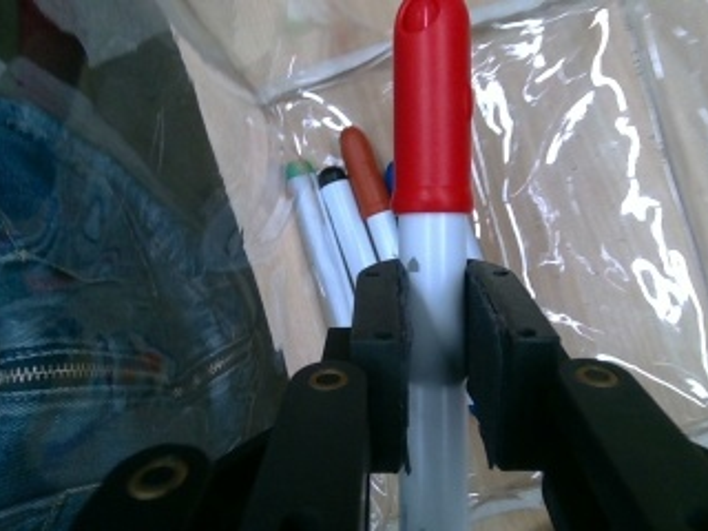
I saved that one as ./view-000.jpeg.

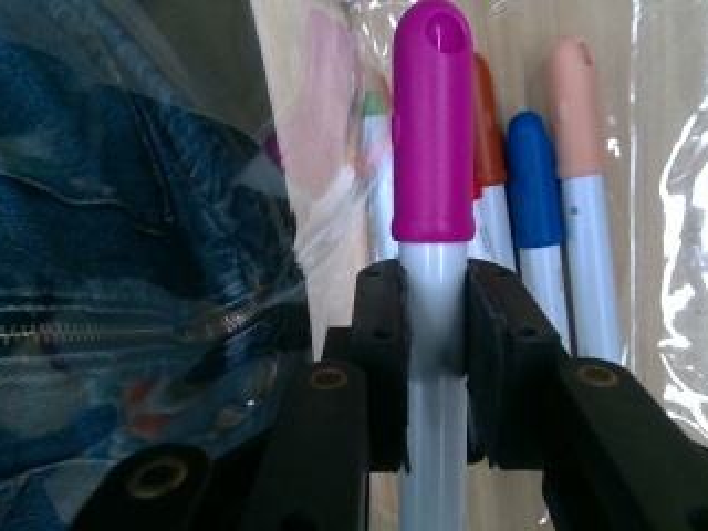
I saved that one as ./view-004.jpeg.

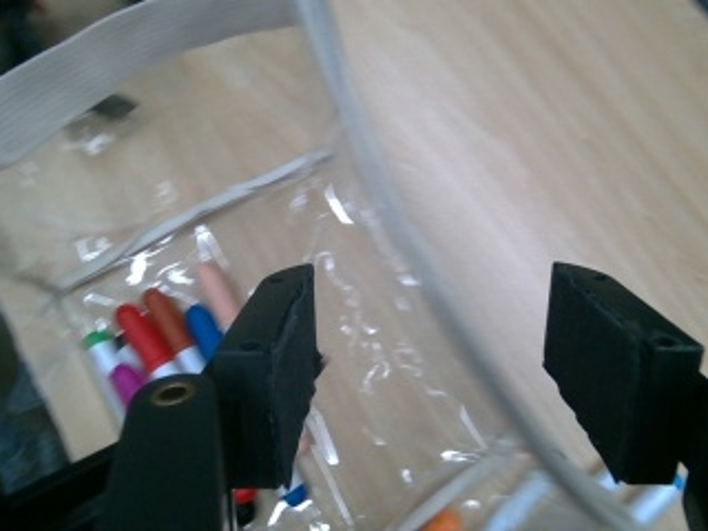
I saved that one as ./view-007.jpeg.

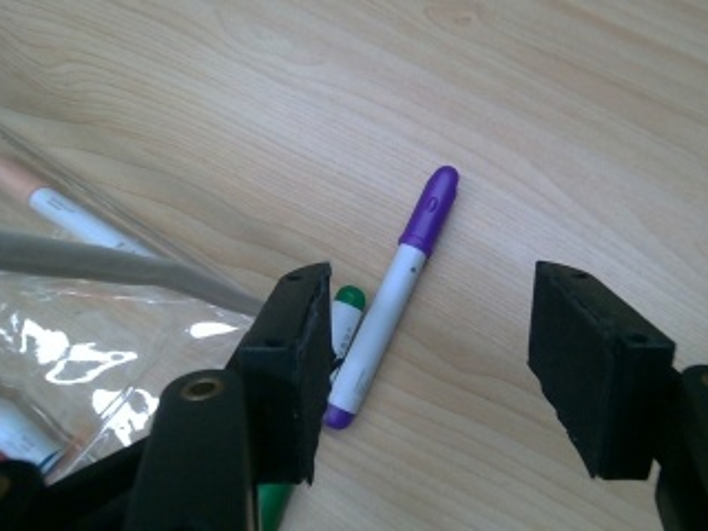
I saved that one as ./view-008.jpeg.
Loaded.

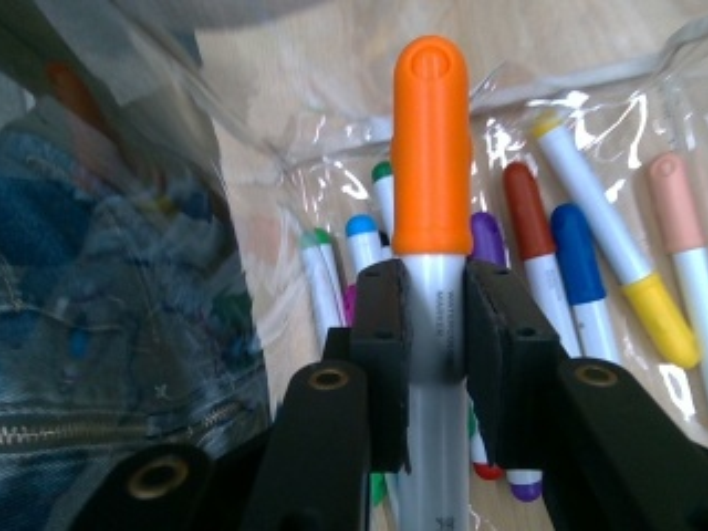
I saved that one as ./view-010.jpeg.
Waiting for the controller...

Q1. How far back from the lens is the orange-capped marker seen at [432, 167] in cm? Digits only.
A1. 10.4

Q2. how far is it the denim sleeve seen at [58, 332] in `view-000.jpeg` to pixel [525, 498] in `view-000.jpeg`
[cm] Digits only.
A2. 23.1

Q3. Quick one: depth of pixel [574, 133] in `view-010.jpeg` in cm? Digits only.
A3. 23.3

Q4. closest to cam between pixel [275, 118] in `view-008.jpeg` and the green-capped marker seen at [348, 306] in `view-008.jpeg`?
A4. green-capped marker seen at [348, 306] in `view-008.jpeg`

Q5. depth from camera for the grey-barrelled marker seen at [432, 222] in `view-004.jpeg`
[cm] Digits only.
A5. 10.3

